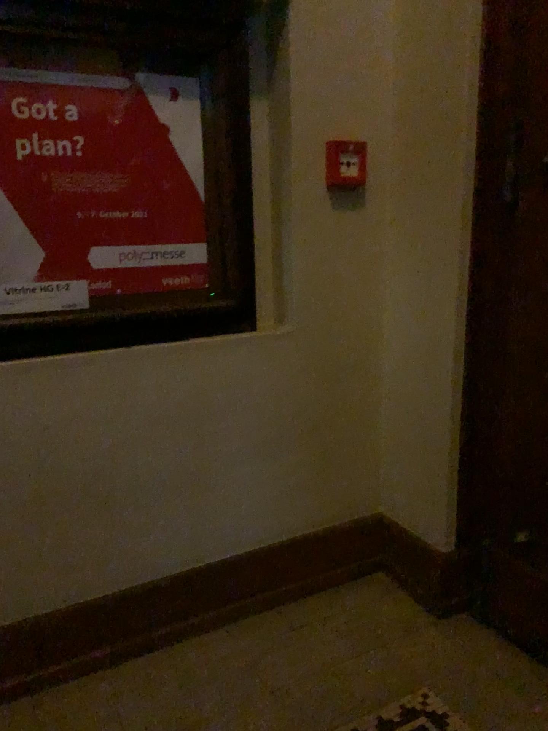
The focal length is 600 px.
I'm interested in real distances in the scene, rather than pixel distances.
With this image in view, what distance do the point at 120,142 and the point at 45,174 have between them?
231mm

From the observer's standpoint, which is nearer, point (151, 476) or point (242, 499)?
point (151, 476)

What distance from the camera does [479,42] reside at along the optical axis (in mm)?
1723

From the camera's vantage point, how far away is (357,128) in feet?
6.46

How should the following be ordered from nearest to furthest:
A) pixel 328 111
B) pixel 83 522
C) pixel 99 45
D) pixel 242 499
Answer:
pixel 99 45 → pixel 83 522 → pixel 328 111 → pixel 242 499

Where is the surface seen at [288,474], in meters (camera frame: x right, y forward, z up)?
(0.05, 2.10, -0.40)

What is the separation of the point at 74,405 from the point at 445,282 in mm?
1169

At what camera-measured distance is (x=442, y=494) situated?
2.00 m

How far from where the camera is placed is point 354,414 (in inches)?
86.0

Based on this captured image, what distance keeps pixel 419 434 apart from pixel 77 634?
126 cm

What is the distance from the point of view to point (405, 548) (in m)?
2.21

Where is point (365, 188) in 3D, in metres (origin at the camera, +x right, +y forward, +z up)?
(0.31, 2.02, 0.57)

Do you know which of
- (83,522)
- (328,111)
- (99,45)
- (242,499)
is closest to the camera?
(99,45)

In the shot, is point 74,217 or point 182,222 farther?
point 182,222

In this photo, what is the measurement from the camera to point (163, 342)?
5.94 feet

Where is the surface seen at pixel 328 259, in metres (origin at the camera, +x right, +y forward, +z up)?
(0.18, 2.00, 0.32)

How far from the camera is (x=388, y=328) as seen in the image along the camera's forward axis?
7.00 feet

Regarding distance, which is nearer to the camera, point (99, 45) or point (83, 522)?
point (99, 45)

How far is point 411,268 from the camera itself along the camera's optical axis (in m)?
2.06

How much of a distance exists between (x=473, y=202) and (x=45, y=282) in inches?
50.2

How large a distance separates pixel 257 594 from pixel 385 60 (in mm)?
1819

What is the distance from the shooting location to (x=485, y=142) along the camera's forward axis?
1.78 metres

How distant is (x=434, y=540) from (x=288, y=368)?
777 millimetres
